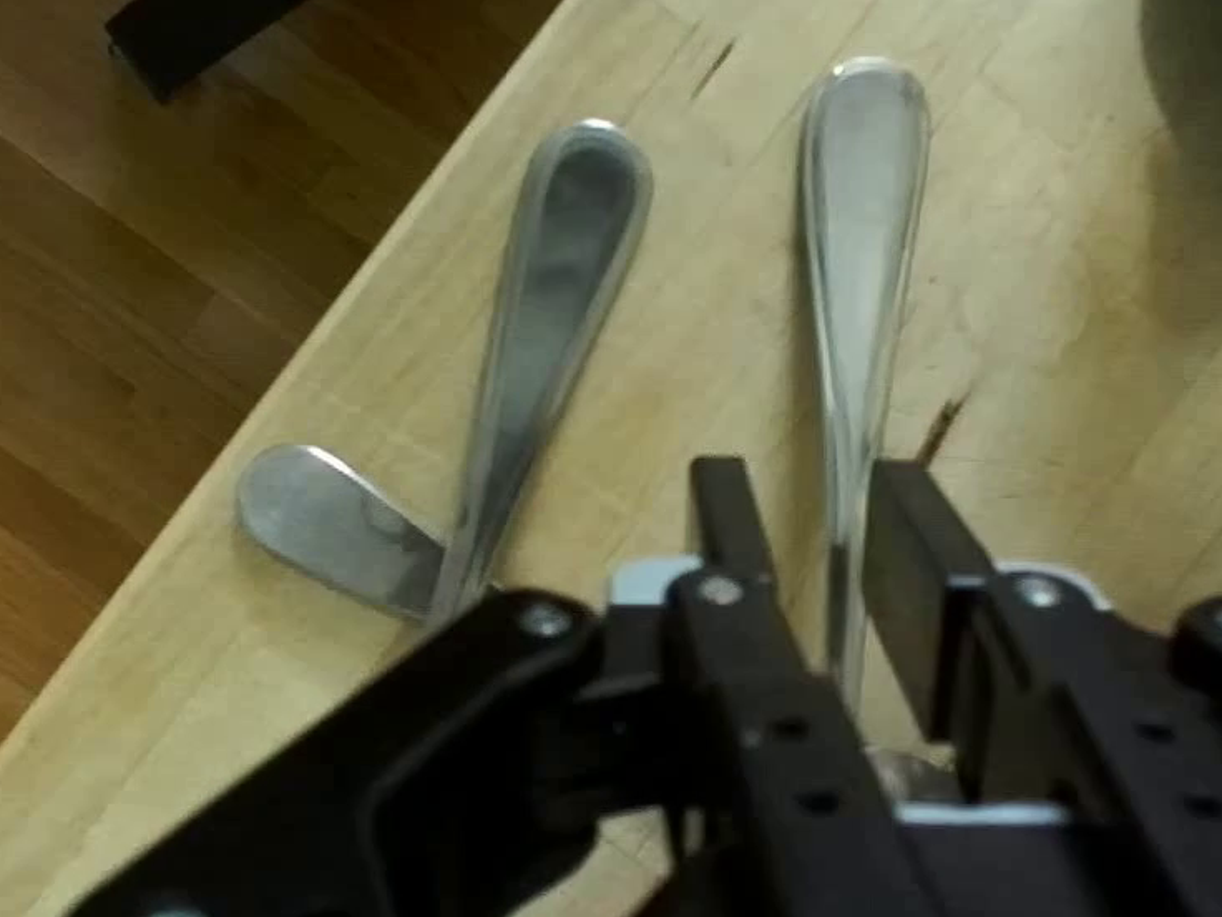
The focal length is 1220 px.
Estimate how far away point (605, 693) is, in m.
0.119
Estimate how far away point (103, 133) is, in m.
1.078
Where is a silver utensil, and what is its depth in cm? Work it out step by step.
Pixel: (864, 128)
Endpoints: (826, 602), (872, 59)
Span in the image = sqrt((872 - 826)**2 + (602 - 59)**2) = 545 px
True span ~ 10.1 cm
Depth = focal length * true span / span in the image = 1220 * 10.1 / 545 = 22.6 cm
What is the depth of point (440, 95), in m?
1.093
